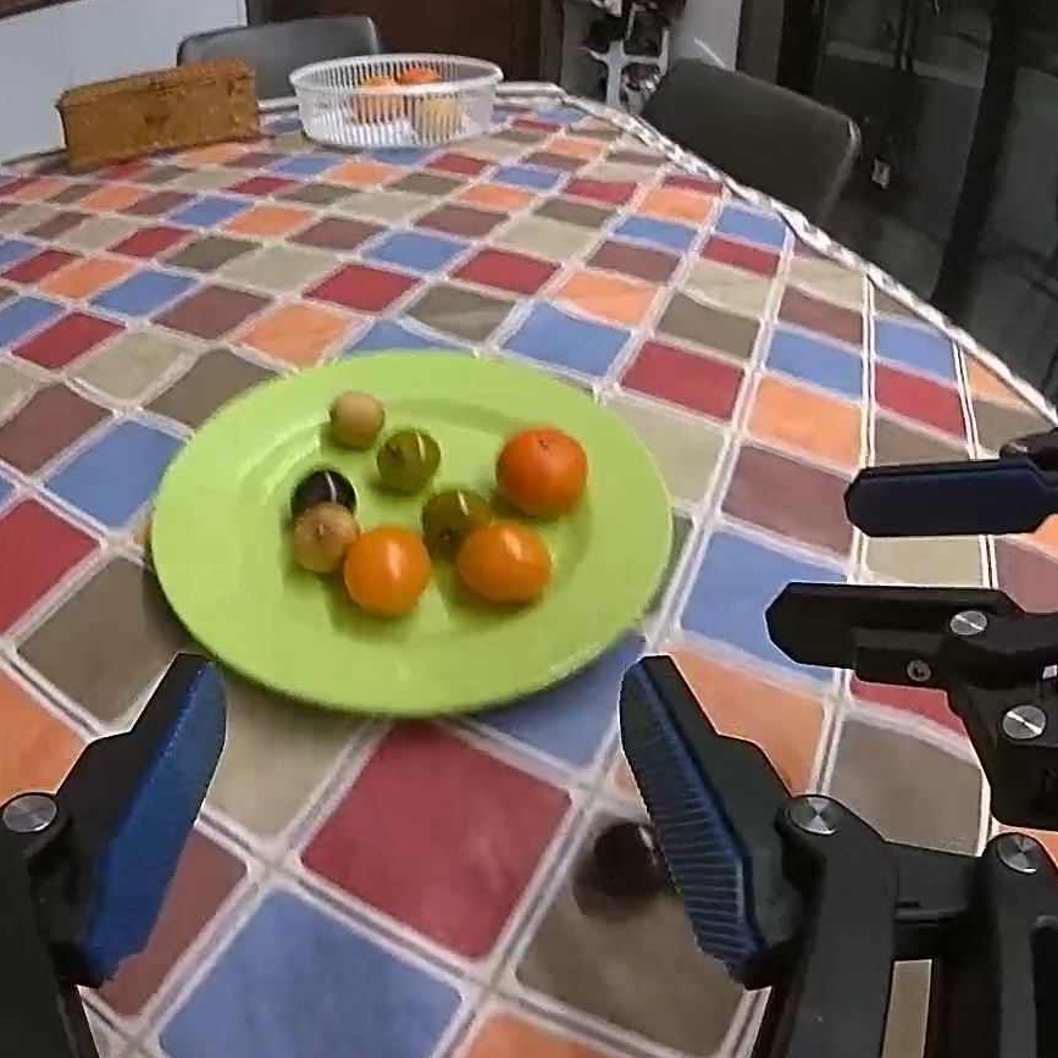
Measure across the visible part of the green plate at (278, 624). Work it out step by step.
Actual size ≈ 21.4 cm
Opposite edges: (150, 533), (670, 533)
Size in pixels = 670 - 150 = 520 px
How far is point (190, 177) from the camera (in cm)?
75.3
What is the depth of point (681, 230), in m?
0.606
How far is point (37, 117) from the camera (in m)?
1.604
